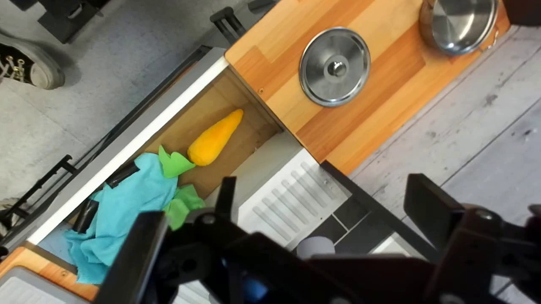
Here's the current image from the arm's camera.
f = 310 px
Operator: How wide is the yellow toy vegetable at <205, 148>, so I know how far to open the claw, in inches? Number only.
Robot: 1.3
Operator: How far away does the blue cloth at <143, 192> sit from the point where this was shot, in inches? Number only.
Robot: 17.2
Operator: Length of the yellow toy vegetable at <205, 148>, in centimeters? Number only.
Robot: 10.4
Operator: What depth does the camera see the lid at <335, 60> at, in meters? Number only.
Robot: 0.398
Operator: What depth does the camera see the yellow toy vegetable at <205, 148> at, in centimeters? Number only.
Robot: 44.5
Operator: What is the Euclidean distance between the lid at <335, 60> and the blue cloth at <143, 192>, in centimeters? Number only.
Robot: 31.7
